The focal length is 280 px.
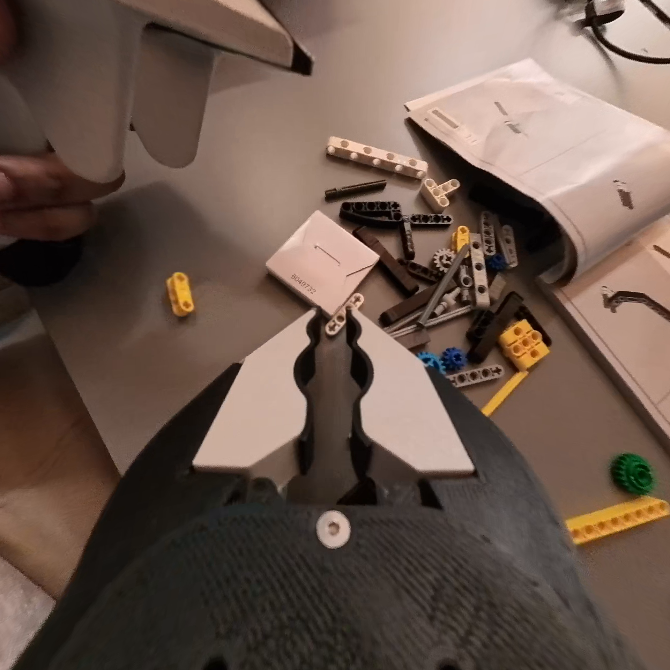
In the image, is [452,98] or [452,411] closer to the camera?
[452,411]

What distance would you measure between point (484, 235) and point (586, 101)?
5.70 inches

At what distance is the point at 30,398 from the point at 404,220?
26.1 cm

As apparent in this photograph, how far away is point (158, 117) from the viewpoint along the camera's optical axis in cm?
11.7

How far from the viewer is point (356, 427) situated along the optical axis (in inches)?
3.14

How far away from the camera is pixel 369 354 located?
0.356 feet

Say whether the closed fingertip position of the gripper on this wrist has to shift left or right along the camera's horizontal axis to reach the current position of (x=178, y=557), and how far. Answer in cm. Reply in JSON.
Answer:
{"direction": "left", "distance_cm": 2.6}

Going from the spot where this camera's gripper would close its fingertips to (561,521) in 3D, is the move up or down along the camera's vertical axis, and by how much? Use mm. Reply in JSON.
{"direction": "down", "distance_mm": 51}

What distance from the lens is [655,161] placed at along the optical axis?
17.9 cm

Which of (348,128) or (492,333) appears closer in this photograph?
(492,333)

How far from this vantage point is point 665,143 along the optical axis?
0.605ft

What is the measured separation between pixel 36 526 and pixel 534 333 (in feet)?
1.006

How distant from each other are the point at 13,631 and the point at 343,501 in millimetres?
151

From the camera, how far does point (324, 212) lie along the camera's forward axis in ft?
0.605

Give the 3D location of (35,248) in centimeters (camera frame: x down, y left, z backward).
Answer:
(-3.9, 13.7, -12.8)

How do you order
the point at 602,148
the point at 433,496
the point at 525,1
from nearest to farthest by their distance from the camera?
1. the point at 433,496
2. the point at 602,148
3. the point at 525,1

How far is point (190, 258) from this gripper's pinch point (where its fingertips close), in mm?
92

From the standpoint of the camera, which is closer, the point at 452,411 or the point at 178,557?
the point at 178,557

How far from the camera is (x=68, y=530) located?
15.6cm

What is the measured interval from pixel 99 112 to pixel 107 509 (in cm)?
10.4

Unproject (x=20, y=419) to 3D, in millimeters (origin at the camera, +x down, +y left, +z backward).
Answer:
(51, 191, -171)

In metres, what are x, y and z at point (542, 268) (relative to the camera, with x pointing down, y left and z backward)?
(-0.046, -0.142, -0.193)

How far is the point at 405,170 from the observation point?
0.194 meters

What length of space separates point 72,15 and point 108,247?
0.385 ft

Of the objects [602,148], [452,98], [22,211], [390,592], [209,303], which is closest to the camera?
[390,592]

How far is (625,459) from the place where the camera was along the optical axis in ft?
0.527

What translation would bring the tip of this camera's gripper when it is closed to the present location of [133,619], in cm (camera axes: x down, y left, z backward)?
(5.5, 2.9, 11.3)
